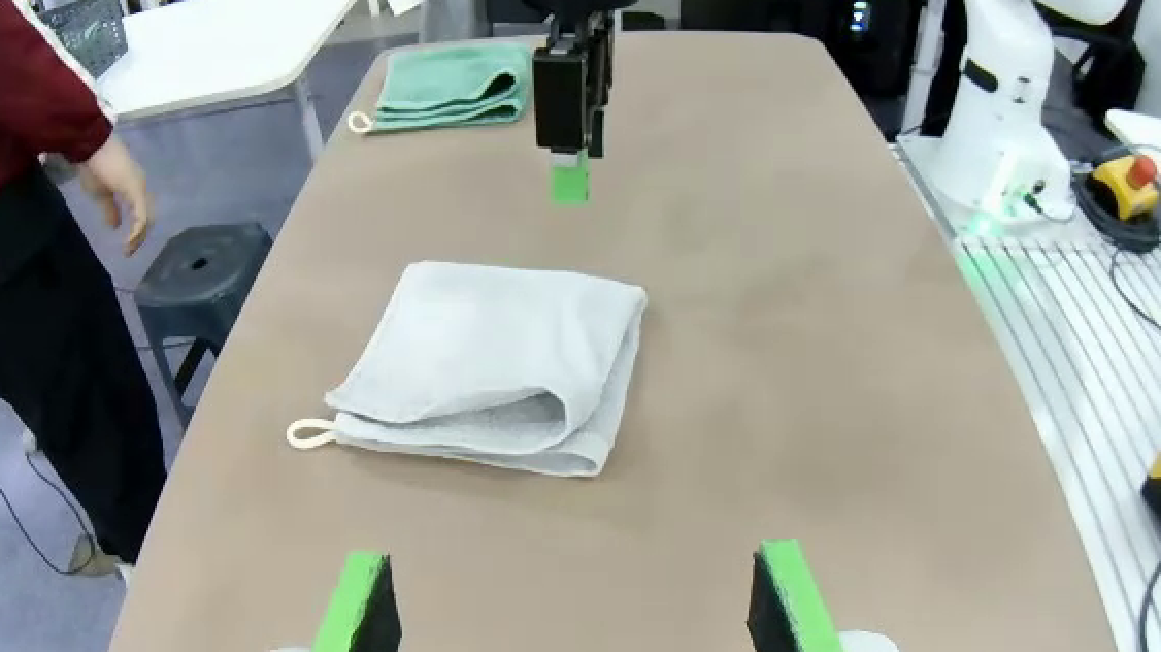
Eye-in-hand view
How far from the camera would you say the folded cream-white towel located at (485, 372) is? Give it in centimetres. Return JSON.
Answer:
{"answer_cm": 51.1}
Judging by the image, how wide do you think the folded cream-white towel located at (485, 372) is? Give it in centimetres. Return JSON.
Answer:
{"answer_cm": 19.3}
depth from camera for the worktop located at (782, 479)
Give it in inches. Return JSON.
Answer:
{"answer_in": 17.3}
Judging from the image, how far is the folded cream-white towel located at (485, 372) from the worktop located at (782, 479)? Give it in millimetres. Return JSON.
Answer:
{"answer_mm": 211}
